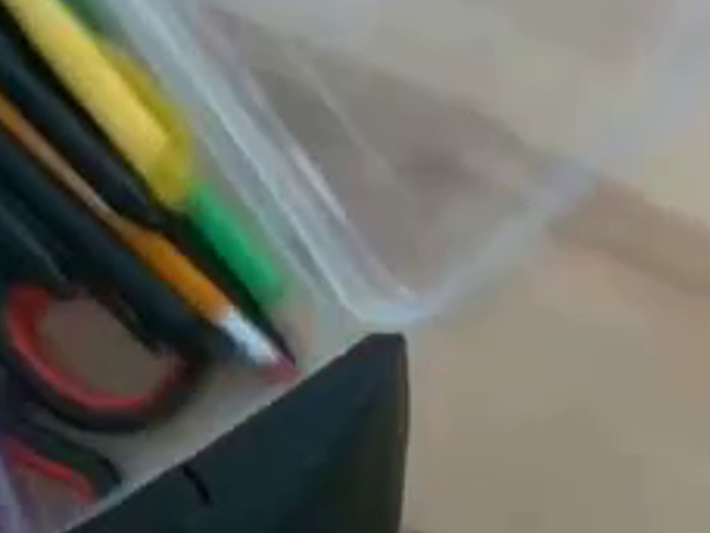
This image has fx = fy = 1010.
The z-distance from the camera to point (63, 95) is 10 inches.
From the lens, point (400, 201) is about 11 inches away.
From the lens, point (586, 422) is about 10 inches away.
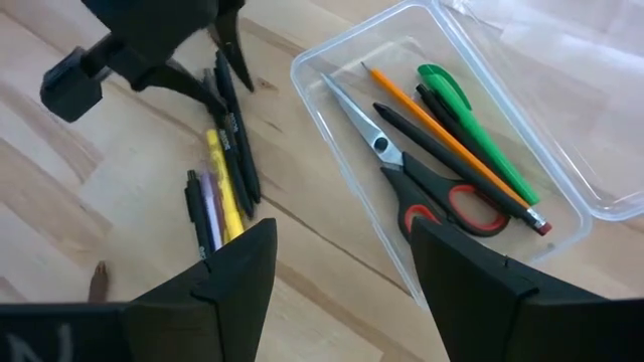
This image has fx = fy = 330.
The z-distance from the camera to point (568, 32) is 11 inches.
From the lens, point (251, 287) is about 3 inches away.
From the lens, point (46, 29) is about 13 inches away.
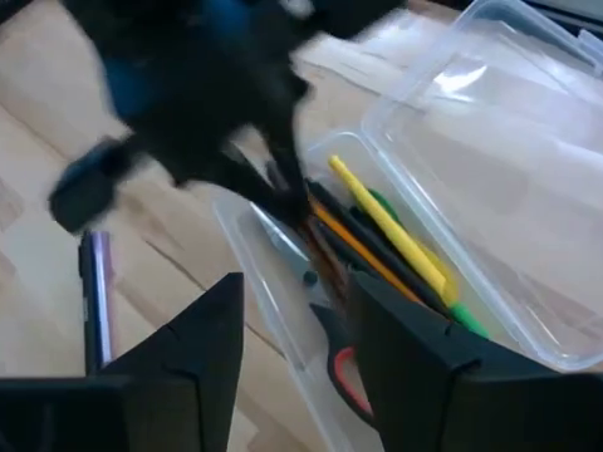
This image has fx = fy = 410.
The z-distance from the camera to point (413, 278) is 11 inches.
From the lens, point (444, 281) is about 11 inches away.
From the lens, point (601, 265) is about 11 inches away.
